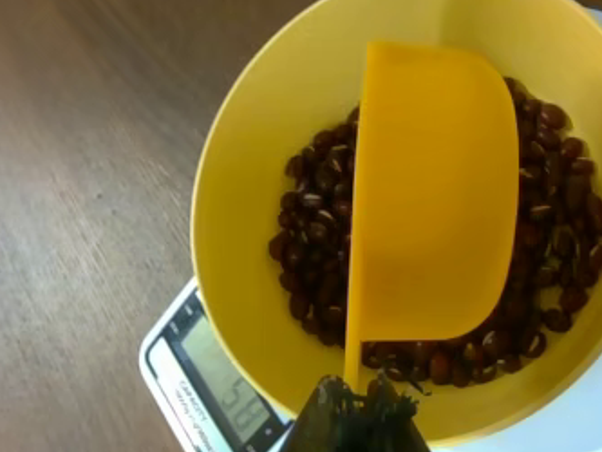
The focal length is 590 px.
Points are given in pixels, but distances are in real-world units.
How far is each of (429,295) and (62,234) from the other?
26.4 centimetres

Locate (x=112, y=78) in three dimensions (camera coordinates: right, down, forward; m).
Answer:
(-0.102, -0.081, 0.329)

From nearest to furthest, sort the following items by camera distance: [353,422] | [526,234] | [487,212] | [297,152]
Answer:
[353,422] → [487,212] → [526,234] → [297,152]

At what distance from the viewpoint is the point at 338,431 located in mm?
75

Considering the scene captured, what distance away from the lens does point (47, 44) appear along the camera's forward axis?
36.5 centimetres

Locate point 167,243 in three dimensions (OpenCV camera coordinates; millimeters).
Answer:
(-62, 8, 284)

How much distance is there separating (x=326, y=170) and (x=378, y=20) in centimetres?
4.8

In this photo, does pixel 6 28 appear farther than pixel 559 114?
Yes

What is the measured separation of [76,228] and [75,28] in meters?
0.13

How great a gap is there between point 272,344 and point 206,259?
30 millimetres

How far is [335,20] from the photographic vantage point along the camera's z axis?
6.50 inches

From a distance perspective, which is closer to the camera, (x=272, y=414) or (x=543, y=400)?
(x=543, y=400)

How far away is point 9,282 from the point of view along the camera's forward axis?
33.4cm

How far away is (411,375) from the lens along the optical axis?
0.16 m

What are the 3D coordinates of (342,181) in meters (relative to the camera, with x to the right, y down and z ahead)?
(0.013, -0.014, 0.183)

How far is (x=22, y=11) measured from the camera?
385 mm

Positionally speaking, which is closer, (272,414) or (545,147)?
(545,147)

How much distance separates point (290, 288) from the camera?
0.575 ft

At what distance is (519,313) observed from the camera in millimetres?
153

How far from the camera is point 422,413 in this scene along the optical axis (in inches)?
5.56

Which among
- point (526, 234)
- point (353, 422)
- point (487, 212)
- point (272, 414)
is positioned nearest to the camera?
point (353, 422)

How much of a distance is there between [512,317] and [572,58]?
0.07 meters

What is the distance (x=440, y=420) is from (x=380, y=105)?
0.07 meters
